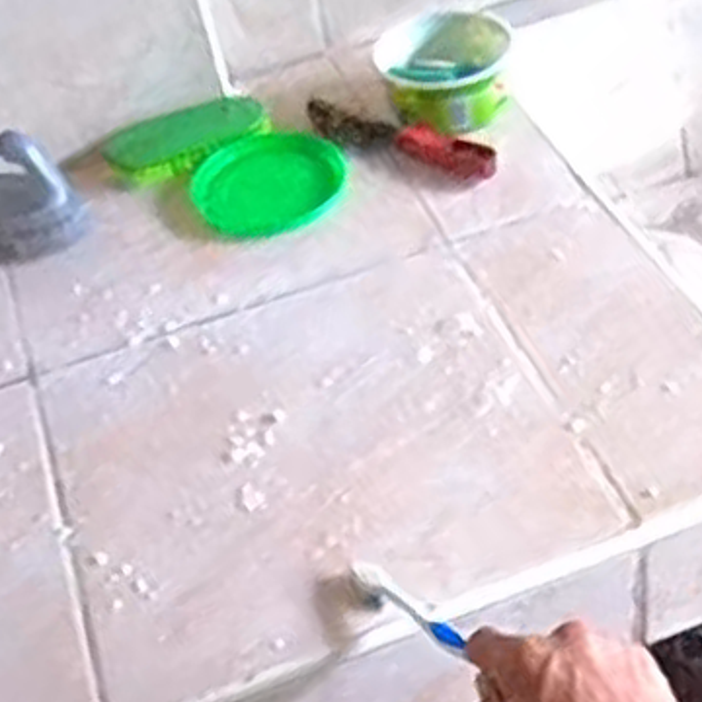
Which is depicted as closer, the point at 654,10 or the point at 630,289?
the point at 630,289

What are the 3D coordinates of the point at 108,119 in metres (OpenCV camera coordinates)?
(-0.196, -0.187, 1.064)

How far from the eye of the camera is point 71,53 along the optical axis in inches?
40.50

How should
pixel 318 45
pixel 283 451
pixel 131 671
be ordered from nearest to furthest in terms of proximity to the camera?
pixel 131 671 < pixel 283 451 < pixel 318 45

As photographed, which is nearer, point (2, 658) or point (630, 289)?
point (2, 658)

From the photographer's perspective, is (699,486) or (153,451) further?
(153,451)

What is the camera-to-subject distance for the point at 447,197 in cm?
96.5

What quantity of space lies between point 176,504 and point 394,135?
397 mm

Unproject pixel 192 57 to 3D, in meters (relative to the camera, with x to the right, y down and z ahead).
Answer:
(-0.126, -0.235, 1.048)

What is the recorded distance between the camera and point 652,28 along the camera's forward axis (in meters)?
1.193

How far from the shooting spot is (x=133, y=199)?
1.027 m

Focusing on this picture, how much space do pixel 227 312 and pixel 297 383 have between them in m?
0.104

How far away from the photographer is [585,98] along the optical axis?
1.209 meters

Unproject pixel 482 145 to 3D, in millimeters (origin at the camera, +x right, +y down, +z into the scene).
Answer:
(104, -161, 988)

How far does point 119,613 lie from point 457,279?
1.110 feet

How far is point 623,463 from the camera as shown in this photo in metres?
0.724

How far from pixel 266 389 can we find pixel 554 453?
0.687ft

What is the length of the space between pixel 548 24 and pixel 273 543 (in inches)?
26.48

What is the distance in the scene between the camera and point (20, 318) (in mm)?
934

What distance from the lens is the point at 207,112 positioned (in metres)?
1.071

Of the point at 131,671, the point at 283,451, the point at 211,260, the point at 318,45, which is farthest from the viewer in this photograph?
the point at 318,45

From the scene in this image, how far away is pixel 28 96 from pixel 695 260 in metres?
0.596

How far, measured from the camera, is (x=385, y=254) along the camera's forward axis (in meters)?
0.931
